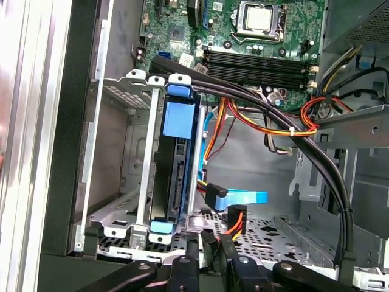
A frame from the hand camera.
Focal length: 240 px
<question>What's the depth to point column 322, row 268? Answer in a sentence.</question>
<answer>Seen from the camera, point column 322, row 268 lies at a depth of 17.3 centimeters.</answer>
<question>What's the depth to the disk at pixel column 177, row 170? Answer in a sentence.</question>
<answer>Seen from the camera, the disk at pixel column 177, row 170 lies at a depth of 19.0 centimeters.</answer>
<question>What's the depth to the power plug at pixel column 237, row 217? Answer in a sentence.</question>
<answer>Seen from the camera, the power plug at pixel column 237, row 217 lies at a depth of 19.4 centimeters.</answer>
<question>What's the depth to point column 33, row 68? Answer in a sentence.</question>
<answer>Seen from the camera, point column 33, row 68 lies at a depth of 34.6 centimeters.</answer>
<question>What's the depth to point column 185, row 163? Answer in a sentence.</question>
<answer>Seen from the camera, point column 185, row 163 lies at a depth of 19.1 centimeters.</answer>
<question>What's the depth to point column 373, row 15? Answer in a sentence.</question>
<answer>Seen from the camera, point column 373, row 15 lies at a depth of 24.7 centimeters.</answer>
